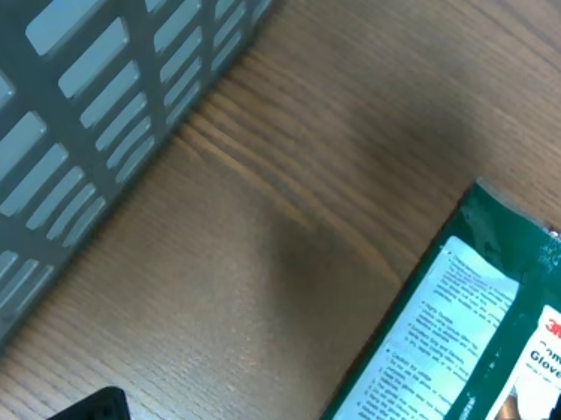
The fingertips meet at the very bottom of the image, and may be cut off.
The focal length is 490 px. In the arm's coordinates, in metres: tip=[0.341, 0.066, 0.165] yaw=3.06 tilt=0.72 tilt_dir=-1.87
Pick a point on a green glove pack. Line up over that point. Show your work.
Green glove pack: pixel (518, 323)
Going straight down, the gripper lands at: (272, 384)
Error right in the image ≈ 0.139 m
Error up in the image ≈ 0.034 m
Image right, in the arm's axes = (cos(yaw), sin(yaw)) = (cos(3.06), sin(3.06)) = (-0.997, 0.082)
Image up, in the arm's axes = (-sin(yaw), cos(yaw)) = (-0.082, -0.997)
Move = error right · image right + error up · image up = 0.139 · (-0.997, 0.082) + 0.034 · (-0.082, -0.997) = (-0.141, -0.023) m
New position = tip + move = (0.341, 0.066) + (-0.141, -0.023) = (0.200, 0.043) m
Length of the move = √((-0.141)² + (-0.023)²) = 0.143 m
Already lined up (within 0.02 m)? 0.143 ≥ 0.02, so no
